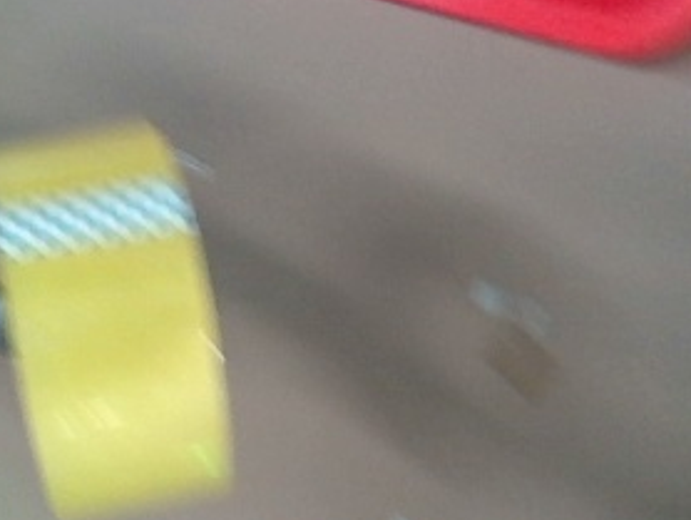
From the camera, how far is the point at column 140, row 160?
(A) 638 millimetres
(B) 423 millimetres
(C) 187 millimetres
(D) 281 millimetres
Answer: D
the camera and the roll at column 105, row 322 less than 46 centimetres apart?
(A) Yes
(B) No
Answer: A
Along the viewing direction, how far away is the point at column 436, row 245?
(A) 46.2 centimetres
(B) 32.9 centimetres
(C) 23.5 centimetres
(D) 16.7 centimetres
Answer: A
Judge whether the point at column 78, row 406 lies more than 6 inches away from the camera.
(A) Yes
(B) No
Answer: A
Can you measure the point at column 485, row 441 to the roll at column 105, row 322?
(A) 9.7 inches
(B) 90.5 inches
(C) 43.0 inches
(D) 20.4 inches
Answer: A
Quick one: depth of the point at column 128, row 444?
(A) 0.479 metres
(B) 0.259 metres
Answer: B
